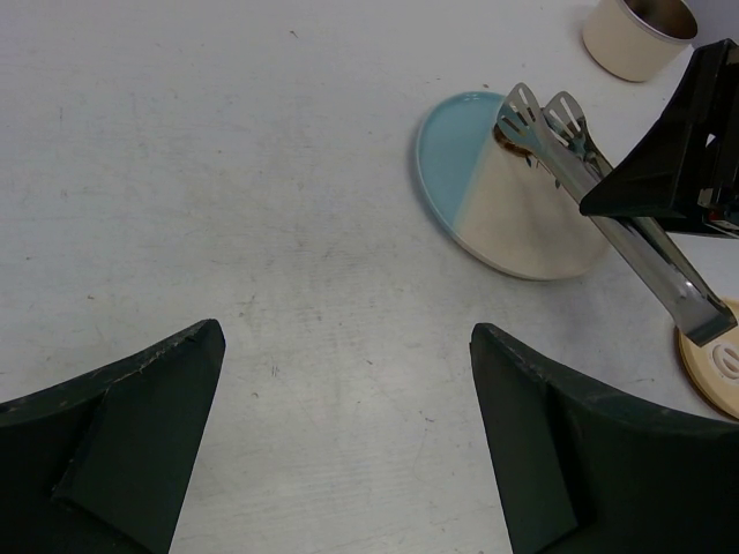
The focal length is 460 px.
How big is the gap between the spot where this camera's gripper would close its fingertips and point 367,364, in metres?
0.176

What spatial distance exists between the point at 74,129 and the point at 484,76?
395 millimetres

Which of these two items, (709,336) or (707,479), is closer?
(707,479)

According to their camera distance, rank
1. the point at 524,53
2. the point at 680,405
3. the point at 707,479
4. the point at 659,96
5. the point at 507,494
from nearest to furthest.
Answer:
1. the point at 707,479
2. the point at 507,494
3. the point at 680,405
4. the point at 524,53
5. the point at 659,96

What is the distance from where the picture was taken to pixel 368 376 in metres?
0.316

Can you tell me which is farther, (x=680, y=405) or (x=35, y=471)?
(x=680, y=405)

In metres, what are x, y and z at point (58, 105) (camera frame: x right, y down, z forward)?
(-0.228, -0.133, 0.338)

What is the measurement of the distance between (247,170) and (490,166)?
0.221m

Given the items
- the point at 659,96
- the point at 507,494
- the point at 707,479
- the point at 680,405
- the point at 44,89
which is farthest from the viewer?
the point at 659,96

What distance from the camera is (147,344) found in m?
0.286

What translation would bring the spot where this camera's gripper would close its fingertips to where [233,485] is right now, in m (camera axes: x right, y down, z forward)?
(-0.070, 0.104, 0.117)

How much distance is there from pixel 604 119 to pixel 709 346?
10.71 inches

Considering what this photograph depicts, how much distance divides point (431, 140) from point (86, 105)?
0.285 meters

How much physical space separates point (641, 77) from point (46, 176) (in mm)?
643

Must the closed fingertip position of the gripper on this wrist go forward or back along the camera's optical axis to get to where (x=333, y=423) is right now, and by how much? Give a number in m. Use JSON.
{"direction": "forward", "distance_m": 0.147}

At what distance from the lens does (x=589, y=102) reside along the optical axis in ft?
1.712

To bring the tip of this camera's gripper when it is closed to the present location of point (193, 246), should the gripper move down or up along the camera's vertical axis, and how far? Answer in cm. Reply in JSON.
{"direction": "up", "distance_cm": 4.1}

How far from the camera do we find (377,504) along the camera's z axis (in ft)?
0.928

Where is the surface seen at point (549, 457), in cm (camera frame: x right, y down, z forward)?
(3.6, 3.4, 8.7)

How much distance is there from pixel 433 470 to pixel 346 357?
9.5cm

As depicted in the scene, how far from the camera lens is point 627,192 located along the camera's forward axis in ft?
1.003

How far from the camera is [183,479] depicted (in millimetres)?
120

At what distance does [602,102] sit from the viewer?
0.528 meters

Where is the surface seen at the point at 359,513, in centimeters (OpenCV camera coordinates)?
(-0.1, 14.3, 27.9)

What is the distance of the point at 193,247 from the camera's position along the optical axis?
1.052 feet

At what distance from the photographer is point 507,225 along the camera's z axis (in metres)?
0.398

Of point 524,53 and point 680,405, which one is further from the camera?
point 524,53
